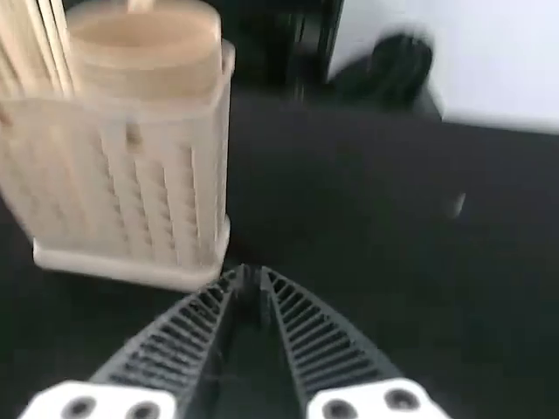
From the camera's viewpoint, is the surface at (135, 282) closer in than the surface at (519, 178)? (yes/no)
yes
What's the range from the camera to the surface at (507, 158)?
roughly 37.9 centimetres
What distance separates the surface at (396, 289) from the camera?
roughly 28.6 centimetres
Report the depth value at the surface at (313, 113).
roughly 40.7 centimetres
what depth is the surface at (320, 262) at
roughly 29.7 centimetres
Estimate depth: the surface at (165, 368).
roughly 8.4 centimetres
